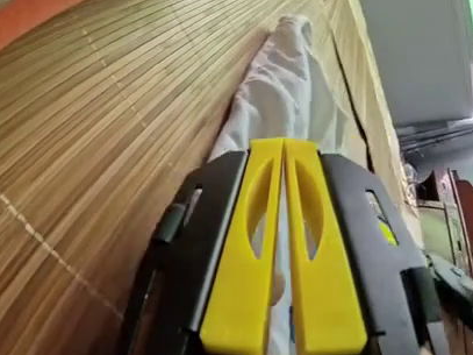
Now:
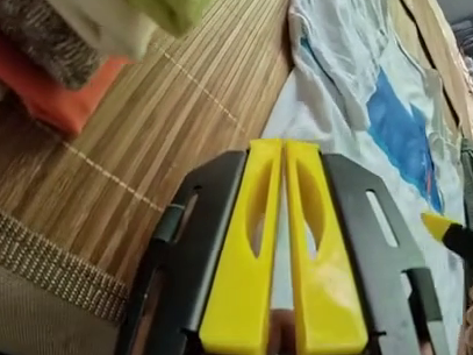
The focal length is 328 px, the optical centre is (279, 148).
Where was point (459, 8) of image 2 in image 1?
[405, 114]
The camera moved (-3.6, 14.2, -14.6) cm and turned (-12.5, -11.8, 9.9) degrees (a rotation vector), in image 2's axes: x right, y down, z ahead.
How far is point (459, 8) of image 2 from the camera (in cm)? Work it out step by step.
Same point in image 1: (405, 114)
Lens distortion: too large to triangulate
Depth: about 321.0 cm
